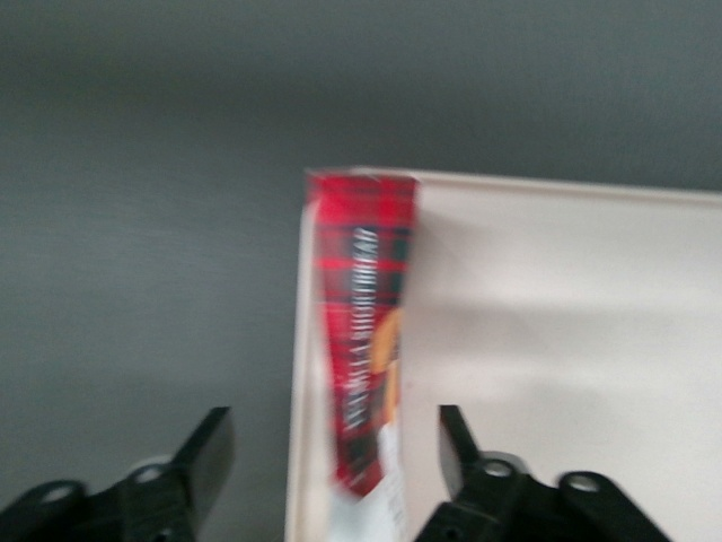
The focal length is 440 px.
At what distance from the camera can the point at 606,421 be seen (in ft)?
0.942

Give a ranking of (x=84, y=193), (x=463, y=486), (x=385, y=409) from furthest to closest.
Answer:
(x=84, y=193) → (x=385, y=409) → (x=463, y=486)

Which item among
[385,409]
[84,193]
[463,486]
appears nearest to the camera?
[463,486]

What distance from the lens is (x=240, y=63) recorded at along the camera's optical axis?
0.880 feet

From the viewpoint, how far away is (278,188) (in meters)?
0.272

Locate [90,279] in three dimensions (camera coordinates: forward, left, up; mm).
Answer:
(268, 168, -2)

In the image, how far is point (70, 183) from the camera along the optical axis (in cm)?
26.6

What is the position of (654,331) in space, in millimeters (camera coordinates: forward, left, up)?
(287, -192, -36)

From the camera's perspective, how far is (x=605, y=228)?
28.3cm

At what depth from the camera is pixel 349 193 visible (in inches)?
7.19

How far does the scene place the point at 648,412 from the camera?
0.289 meters

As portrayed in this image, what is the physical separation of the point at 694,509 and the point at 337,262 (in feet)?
0.992

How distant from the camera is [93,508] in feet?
0.338

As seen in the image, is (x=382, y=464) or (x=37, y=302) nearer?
(x=382, y=464)

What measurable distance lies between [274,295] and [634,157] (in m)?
0.248

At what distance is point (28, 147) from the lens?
0.264m

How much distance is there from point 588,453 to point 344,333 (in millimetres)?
206

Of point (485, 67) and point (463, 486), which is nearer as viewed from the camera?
point (463, 486)

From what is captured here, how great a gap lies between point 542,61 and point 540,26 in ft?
0.072

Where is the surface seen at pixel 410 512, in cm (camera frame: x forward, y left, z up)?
(28.3, -3.0, -15.3)

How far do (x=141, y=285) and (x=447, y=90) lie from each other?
0.741ft

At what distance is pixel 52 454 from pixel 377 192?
0.261 metres
